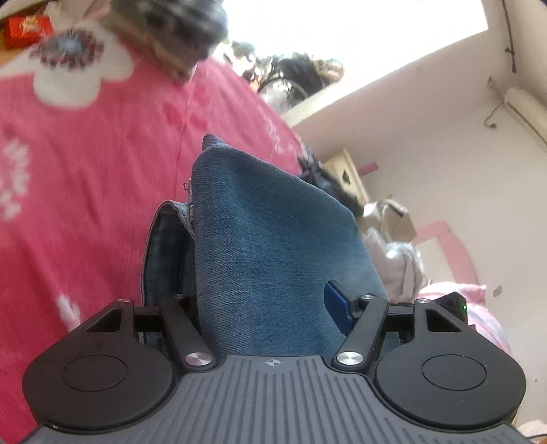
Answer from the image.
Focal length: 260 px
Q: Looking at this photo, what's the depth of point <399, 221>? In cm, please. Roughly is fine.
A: Approximately 86 cm
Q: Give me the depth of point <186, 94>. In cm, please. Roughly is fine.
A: Approximately 42 cm
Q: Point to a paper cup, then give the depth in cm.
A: Not visible
